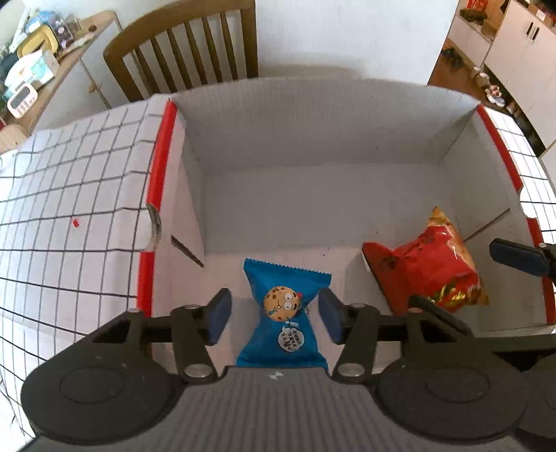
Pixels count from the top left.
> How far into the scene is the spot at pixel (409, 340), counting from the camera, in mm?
about 68 millimetres
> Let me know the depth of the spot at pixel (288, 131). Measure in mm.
about 219 millimetres
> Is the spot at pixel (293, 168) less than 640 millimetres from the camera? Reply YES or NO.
YES
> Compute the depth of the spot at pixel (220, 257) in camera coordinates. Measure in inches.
about 9.3 inches
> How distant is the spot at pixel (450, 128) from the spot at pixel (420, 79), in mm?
about 1102 millimetres
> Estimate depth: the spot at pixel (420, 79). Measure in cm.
about 94.8 centimetres
